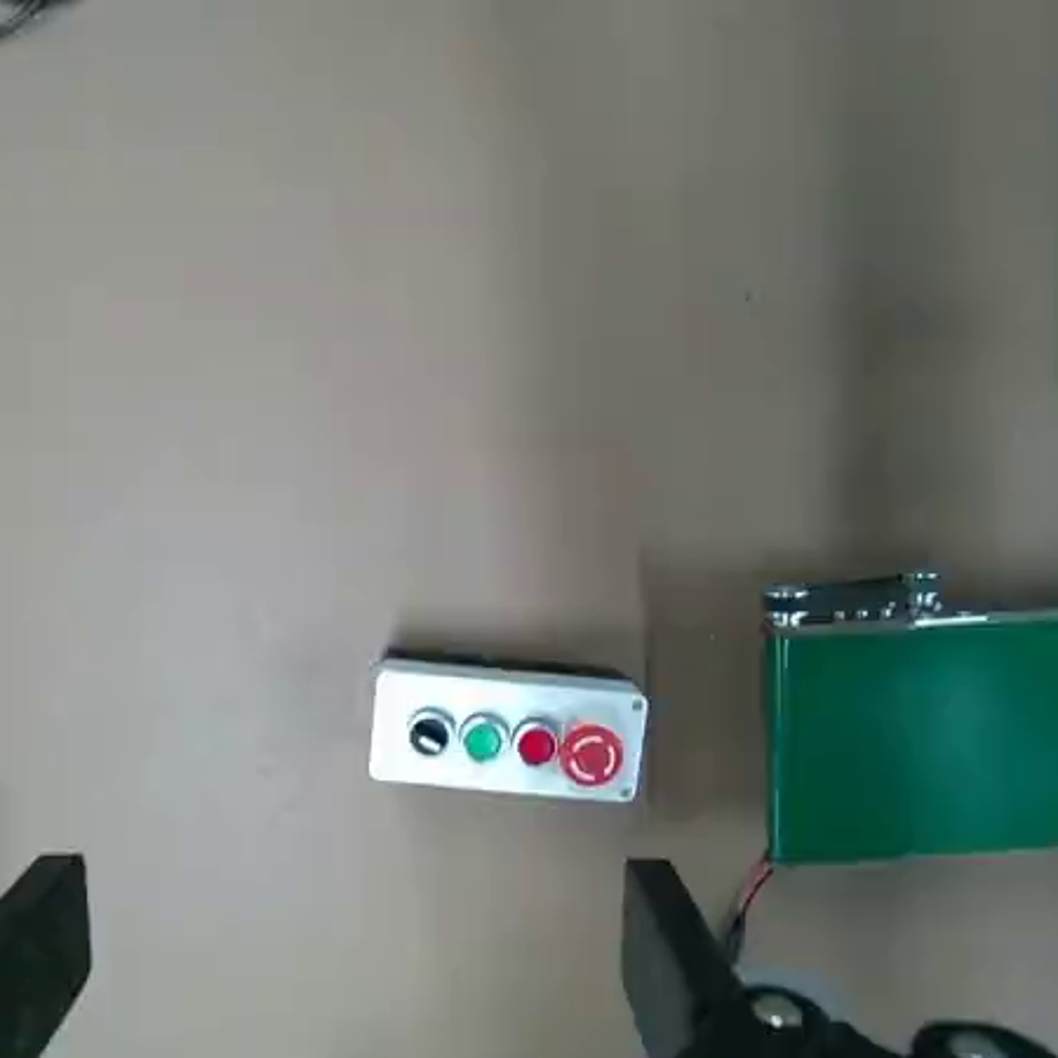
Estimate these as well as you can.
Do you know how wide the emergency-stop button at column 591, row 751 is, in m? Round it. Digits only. 0.04
